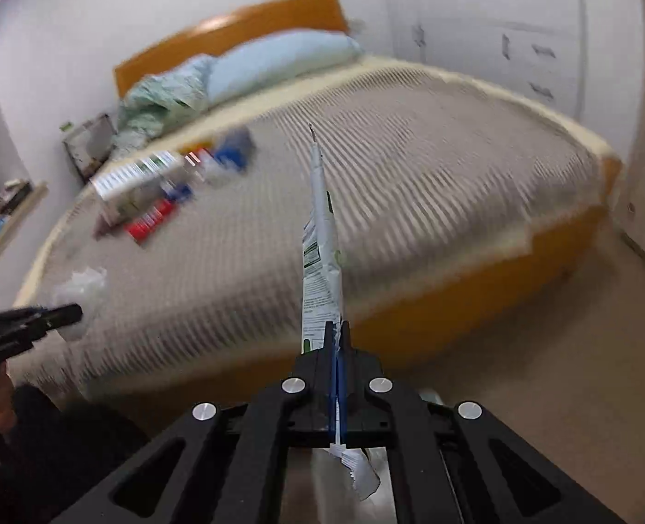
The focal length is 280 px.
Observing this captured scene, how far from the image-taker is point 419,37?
4.763 ft

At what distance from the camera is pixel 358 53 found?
50.51 inches

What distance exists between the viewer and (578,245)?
539mm

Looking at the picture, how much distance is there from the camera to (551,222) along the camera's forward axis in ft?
1.230

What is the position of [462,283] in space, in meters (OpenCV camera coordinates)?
(0.209, 0.033, 0.389)

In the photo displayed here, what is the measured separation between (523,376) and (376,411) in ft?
2.341

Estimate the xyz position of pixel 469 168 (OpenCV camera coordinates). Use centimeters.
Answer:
(22.2, -14.3, 37.5)

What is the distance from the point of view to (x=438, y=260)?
0.344m

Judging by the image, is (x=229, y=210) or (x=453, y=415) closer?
(x=453, y=415)

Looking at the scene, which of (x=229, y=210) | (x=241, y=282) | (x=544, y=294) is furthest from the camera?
(x=544, y=294)

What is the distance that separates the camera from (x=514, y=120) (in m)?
0.474

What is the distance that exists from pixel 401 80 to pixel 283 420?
1.019 m

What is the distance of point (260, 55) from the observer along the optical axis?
1.154 meters

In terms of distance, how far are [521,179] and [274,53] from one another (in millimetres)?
1352

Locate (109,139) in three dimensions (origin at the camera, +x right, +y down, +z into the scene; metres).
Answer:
(-1.633, -0.916, 1.565)

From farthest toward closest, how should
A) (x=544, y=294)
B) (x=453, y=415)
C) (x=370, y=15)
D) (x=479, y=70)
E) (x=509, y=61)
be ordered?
(x=370, y=15) > (x=479, y=70) > (x=509, y=61) > (x=544, y=294) > (x=453, y=415)

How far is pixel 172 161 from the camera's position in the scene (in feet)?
1.700

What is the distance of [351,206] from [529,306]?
663 millimetres

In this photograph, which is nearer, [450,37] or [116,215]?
[116,215]

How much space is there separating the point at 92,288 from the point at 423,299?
20.80 inches

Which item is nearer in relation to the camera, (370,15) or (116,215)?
(116,215)

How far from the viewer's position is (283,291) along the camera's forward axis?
12.81 inches

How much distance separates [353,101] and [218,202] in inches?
20.68
